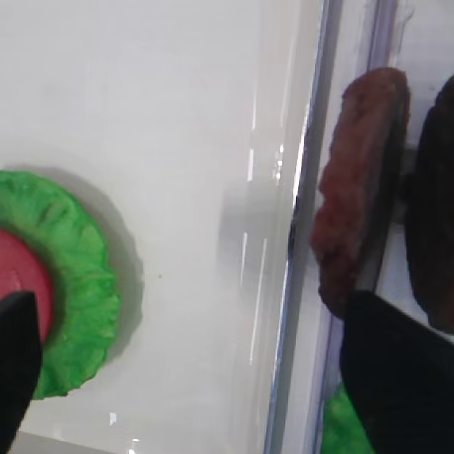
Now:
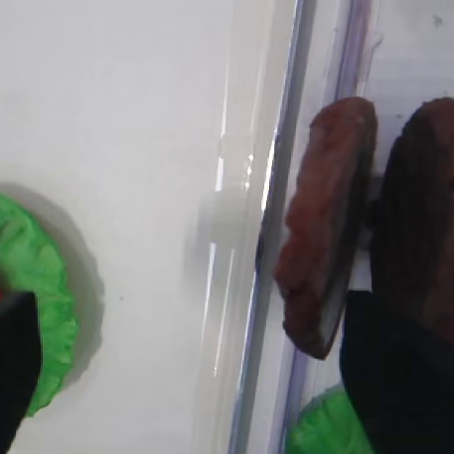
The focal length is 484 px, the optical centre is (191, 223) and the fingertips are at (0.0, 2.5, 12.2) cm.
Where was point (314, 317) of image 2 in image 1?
[349, 280]
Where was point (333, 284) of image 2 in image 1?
[368, 252]
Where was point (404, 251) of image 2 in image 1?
[439, 217]
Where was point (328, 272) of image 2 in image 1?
[362, 236]
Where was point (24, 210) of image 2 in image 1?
[67, 192]
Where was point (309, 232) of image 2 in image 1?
[342, 197]
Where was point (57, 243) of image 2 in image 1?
[98, 224]
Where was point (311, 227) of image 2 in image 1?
[344, 192]
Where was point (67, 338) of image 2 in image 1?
[109, 313]
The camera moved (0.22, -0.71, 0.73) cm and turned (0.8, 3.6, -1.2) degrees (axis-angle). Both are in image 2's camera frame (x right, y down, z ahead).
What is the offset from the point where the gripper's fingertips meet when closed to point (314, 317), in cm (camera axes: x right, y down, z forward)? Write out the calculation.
In image 1: (349, 280)
Lens distortion: small
Without the rotation = (349, 280) rotated by (-0.8, -3.6, 1.2) degrees = (315, 289)
Shift in y = 289 - 317 = -28 px
Pixels from centre = 289 - 223 = 66 px
Depth = (focal length * move down - pixels from centre * move ahead) / shift = (484 * (-0.71) - 66 * 0.73) / (-28) = (-343.64 - 48.18) / (-28) = -391.82 / (-28) = 14.0 cm
Right of the camera = (x - centre x) * depth / focal length = (314 - 191) * 14.0 / 484 = 3.6 cm
Down from the camera = (y - centre y) * depth / focal length = (317 - 223) * 14.0 / 484 = 2.7 cm
From the fingertips = (right, down, depth) - fingertips = (3.6, 2.7, 14.0) - (0.0, 2.5, 12.2) = (3.6, 0.2, 1.8) cm
Between the fingers? no
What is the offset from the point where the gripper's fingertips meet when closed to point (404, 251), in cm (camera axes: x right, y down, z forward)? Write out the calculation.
In image 1: (439, 217)
Lens distortion: small
Without the rotation = (439, 217) rotated by (-0.8, -3.6, 1.2) degrees = (402, 229)
Shift in y = 229 - 251 = -22 px
Pixels from centre = 229 - 223 = 6 px
Depth = (focal length * move down - pixels from centre * move ahead) / shift = (484 * (-0.71) - 6 * 0.73) / (-22) = (-343.64 - 4.38) / (-22) = -348.02 / (-22) = 15.8 cm
Right of the camera = (x - centre x) * depth / focal length = (404 - 191) * 15.8 / 484 = 7.0 cm
Down from the camera = (y - centre y) * depth / focal length = (251 - 223) * 15.8 / 484 = 0.9 cm
From the fingertips = (right, down, depth) - fingertips = (7.0, 0.9, 15.8) - (0.0, 2.5, 12.2) = (7.0, -1.6, 3.6) cm
Between the fingers? no
